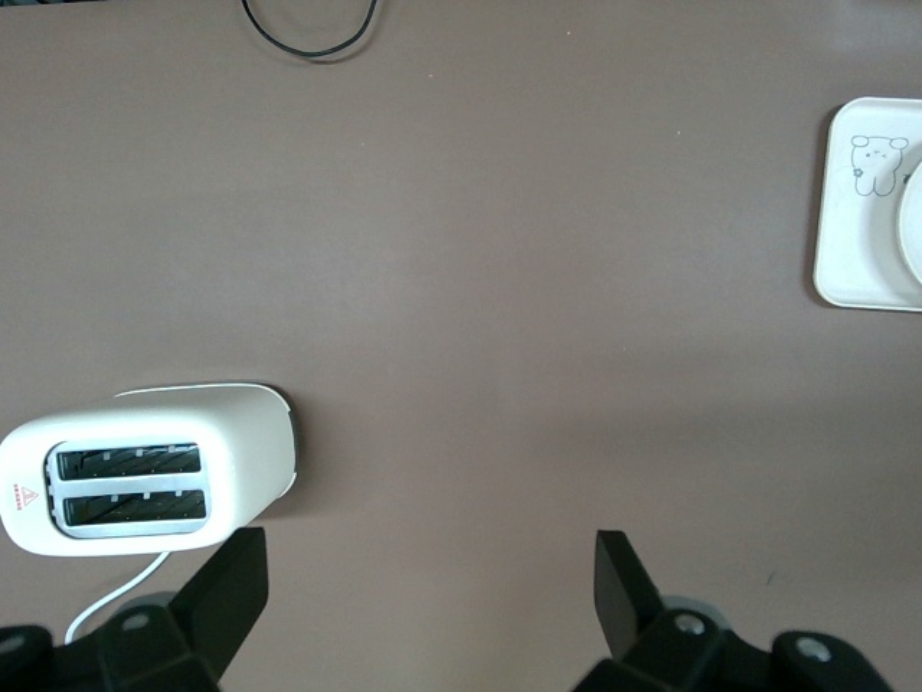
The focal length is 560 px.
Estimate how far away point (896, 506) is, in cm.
62.5
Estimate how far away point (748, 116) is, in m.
0.601
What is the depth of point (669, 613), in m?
0.110
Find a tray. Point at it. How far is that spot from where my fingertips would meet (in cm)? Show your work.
Where the fingertips would meet: at (430, 563), depth ≈ 16.4 cm
Tray: at (863, 218), depth ≈ 60.1 cm
Ahead = object depth - fingertip depth = 60.1 - 16.4 = 43.7 cm
Right of the fingertips ≈ 44.3 cm
Down from the fingertips ≈ -20.7 cm
Total distance = √(ahead² + right² + down²) = √(43.7² + 44.3² + (-20.7)²) = 65.6 cm
